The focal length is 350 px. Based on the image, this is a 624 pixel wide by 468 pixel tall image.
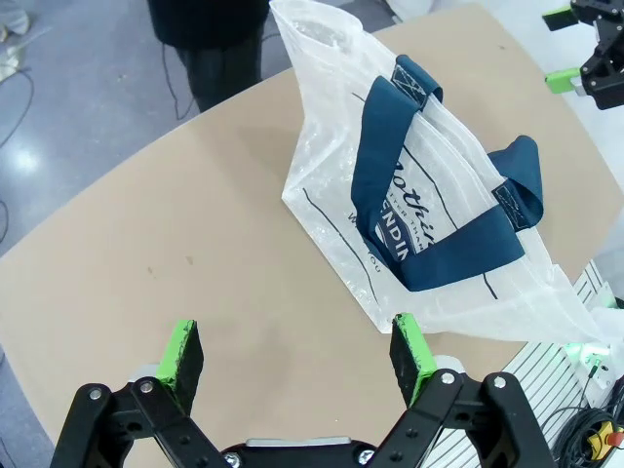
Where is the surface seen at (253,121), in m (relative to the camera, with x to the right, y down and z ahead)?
(-0.089, -0.179, 0.517)

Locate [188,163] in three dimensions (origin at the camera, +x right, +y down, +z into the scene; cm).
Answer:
(-18.1, -11.0, 49.3)

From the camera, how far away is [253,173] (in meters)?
0.50

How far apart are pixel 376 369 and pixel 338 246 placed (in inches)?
7.08

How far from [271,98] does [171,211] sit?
0.23 m

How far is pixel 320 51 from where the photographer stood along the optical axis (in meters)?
0.26

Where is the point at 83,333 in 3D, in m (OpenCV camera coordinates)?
(-0.331, 0.139, 0.426)

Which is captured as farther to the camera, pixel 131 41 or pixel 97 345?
pixel 131 41

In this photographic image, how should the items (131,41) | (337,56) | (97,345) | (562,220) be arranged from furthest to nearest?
(131,41)
(562,220)
(97,345)
(337,56)

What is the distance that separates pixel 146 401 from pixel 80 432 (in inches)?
0.90

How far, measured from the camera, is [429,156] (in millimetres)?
249

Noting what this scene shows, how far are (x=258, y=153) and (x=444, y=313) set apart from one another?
1.107ft

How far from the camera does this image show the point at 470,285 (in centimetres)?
28.1

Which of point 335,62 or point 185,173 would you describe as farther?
point 185,173

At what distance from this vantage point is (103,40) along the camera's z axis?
150.7cm

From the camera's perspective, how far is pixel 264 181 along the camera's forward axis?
499mm

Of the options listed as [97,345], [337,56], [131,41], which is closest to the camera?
[337,56]

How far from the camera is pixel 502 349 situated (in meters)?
0.48

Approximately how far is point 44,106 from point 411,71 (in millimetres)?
1972

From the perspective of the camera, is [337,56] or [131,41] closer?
[337,56]

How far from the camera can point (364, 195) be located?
34.0 centimetres

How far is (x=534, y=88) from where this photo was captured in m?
0.60
